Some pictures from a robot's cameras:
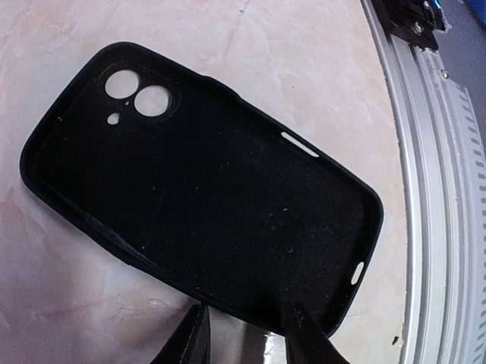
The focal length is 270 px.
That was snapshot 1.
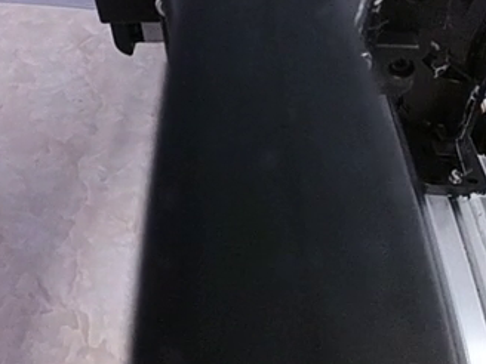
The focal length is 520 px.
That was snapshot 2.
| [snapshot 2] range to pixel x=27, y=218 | 34 cm |
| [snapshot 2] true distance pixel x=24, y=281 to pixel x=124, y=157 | 13 cm |
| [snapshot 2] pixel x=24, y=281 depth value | 31 cm |
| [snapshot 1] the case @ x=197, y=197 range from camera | 10 cm |
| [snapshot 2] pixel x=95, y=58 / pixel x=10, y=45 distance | 9 cm |
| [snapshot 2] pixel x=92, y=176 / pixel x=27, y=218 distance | 6 cm |
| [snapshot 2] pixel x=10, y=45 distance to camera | 48 cm |
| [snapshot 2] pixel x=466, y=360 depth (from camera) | 30 cm |
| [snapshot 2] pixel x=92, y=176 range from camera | 38 cm |
